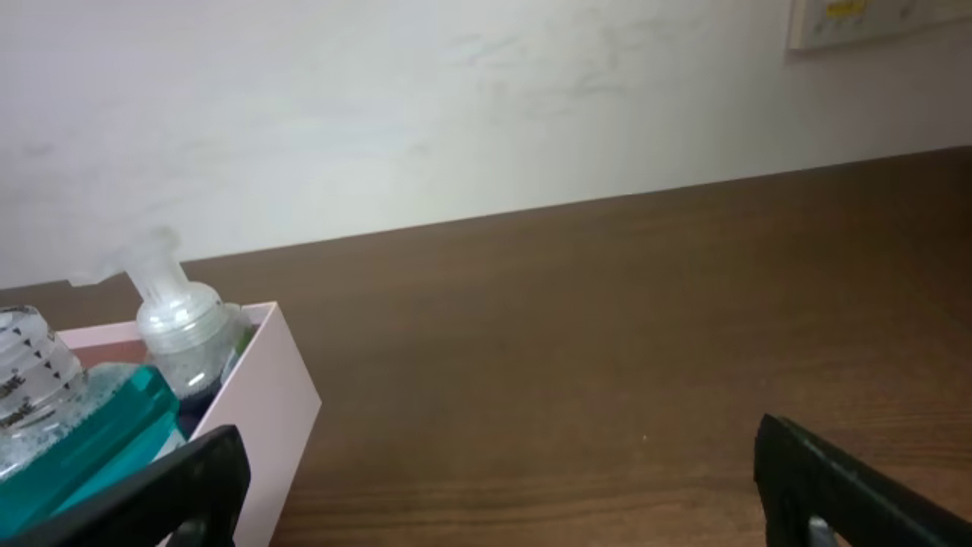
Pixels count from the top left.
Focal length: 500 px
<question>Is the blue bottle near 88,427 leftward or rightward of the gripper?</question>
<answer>Left</answer>
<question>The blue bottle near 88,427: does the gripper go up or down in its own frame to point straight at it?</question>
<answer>Down</answer>
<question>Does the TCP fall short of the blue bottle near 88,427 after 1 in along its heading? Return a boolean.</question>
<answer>True</answer>
